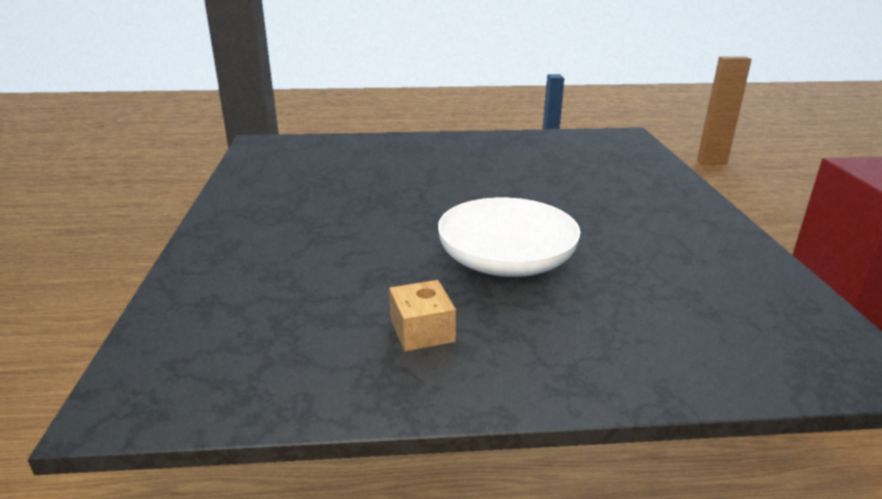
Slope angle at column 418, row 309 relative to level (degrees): 0
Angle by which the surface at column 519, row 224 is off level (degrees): 34
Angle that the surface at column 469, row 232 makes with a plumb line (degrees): 60
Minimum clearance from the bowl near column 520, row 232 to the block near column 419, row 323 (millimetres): 91
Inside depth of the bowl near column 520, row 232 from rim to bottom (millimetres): 58
